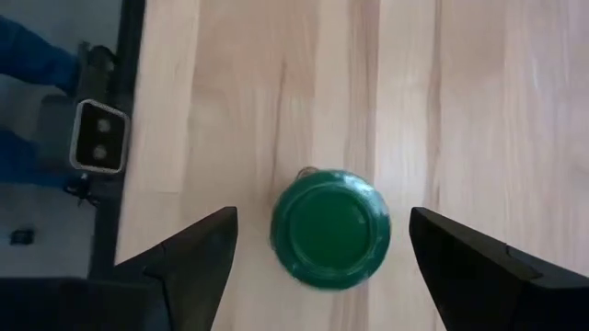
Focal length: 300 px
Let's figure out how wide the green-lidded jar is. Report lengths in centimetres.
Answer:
roughly 4.4 cm
